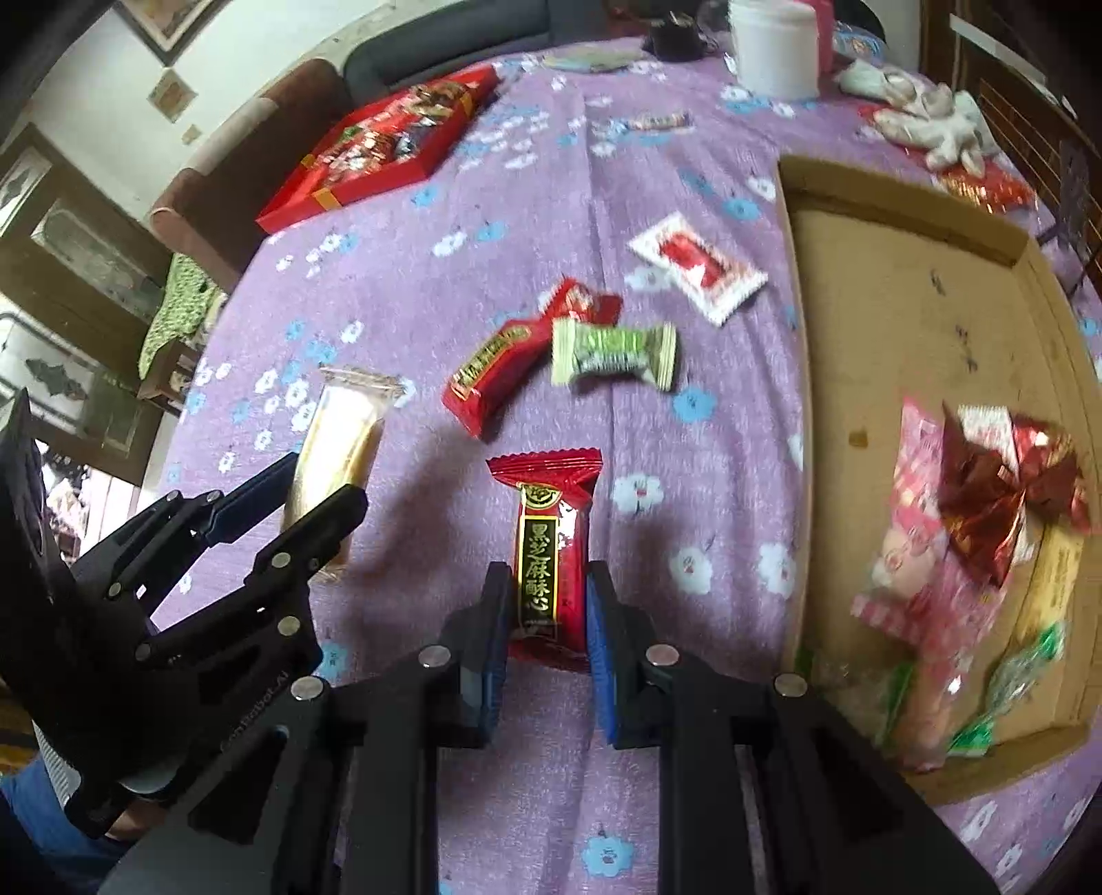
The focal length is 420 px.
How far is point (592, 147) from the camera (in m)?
0.260
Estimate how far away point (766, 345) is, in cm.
17.3
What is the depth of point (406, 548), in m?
0.197
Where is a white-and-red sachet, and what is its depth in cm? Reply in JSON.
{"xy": [696, 272], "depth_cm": 19.0}
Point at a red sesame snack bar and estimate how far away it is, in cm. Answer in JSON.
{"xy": [551, 543], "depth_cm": 11.6}
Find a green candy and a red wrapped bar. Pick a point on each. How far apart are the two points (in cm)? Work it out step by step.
Green candy: pixel (614, 351), depth ≈ 17.7 cm
Red wrapped bar: pixel (495, 364), depth ≈ 19.6 cm
Offset across the image ≈ 5.3 cm
Depth offset = 19.6 - 17.7 = 1.9 cm
Distance = √(offset across the image² + depth offset²) = √(5.3² + 1.9²) = 5.6 cm
